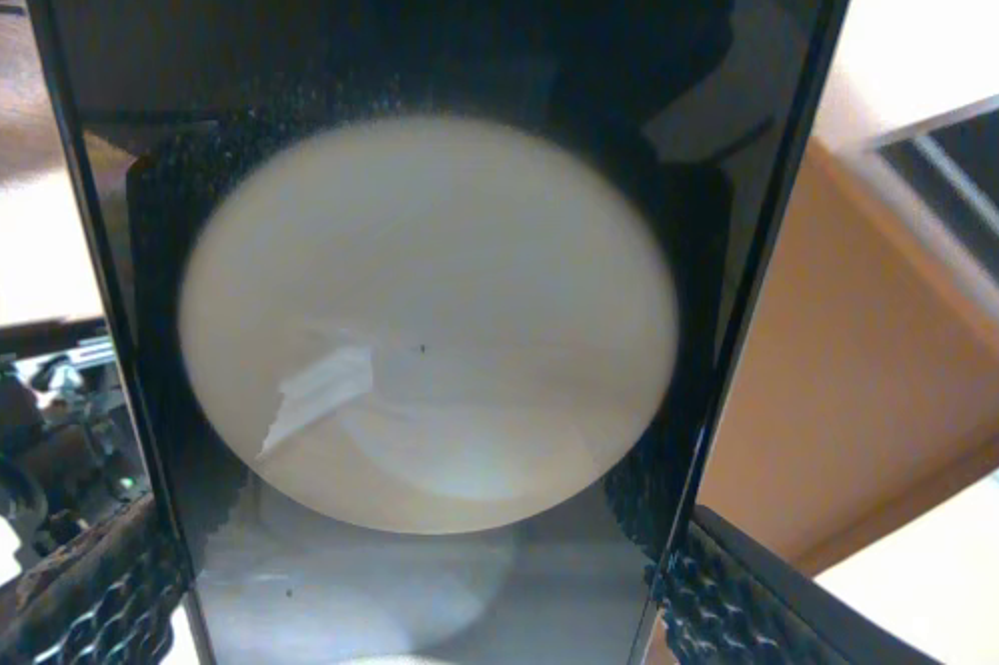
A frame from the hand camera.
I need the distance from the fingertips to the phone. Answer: 5.7 cm, roughly.
